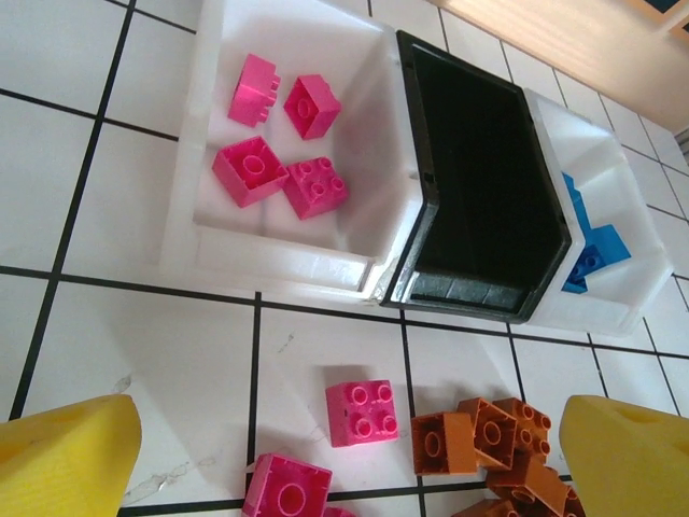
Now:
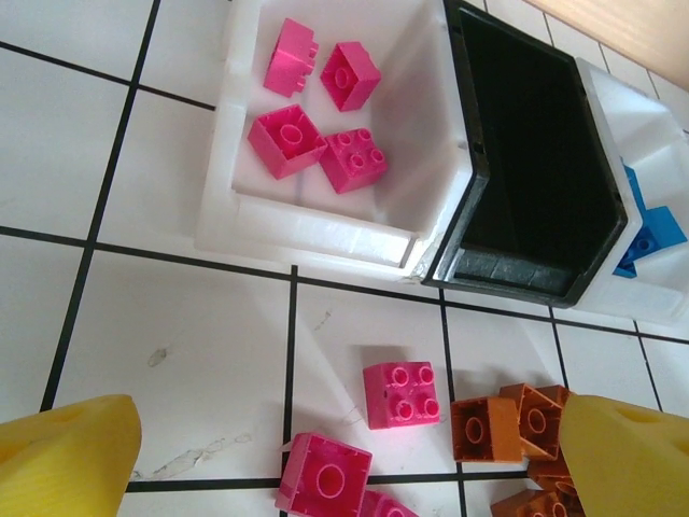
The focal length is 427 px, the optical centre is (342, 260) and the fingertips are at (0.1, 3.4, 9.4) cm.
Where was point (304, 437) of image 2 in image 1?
[266, 458]
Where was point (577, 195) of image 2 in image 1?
[527, 217]
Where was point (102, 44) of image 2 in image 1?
[68, 79]
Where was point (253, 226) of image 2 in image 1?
[216, 256]
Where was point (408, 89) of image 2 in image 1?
[366, 119]
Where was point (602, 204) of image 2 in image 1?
[549, 226]
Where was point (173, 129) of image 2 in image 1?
[138, 162]
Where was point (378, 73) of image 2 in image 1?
[338, 104]
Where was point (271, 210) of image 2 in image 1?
[233, 240]
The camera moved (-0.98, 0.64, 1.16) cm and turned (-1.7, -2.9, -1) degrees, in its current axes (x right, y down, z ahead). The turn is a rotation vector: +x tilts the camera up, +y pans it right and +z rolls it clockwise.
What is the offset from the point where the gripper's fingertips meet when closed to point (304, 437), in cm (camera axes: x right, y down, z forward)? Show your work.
Same point in image 1: (266, 458)
Lens distortion: small
Corrected for the turn = (266, 458) rotated by (1.7, 2.9, 1) degrees = (286, 440)
Parallax in x = 286 - 304 = -18 px
Pixels from centre = 286 - 342 = -56 px
Depth = (focal length · move right - pixels from centre · move ahead) / parallax = (427 · (-0.98) - (-56) · 1.16) / (-18) = (-418.46 - (-64.96)) / (-18) = -353.5 / (-18) = 19.6 cm
Right of the camera = (x - centre x) · depth / focal length = (304 - 342) · 19.6 / 427 = -1.7 cm
Down from the camera = (y - centre y) · depth / focal length = (437 - 260) · 19.6 / 427 = 8.1 cm
Offset = (right, down, depth) - fingertips = (-1.7, 8.1, 19.6) - (0.1, 3.4, 9.4) = (-1.8, 4.7, 10.2) cm
Between the fingers? no
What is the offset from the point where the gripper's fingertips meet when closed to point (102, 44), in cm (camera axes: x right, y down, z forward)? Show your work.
Same point in image 1: (68, 79)
Lens distortion: small
Corrected for the turn = (68, 79) rotated by (1.7, 2.9, 1) degrees = (97, 65)
Parallax in y = 65 - 44 = 21 px
Pixels from centre = 65 - 260 = -195 px
Depth = (focal length · move down - pixels from centre · move ahead) / parallax = (427 · 0.64 - (-195) · 1.16) / 21 = (273.28 - (-226.2)) / 21 = 499.48 / 21 = 23.8 cm
Right of the camera ≈ -13.5 cm
Down from the camera ≈ -12.2 cm
Offset = (right, down, depth) - fingertips = (-13.5, -12.2, 23.8) - (0.1, 3.4, 9.4) = (-13.6, -15.6, 14.4) cm
Between the fingers? no
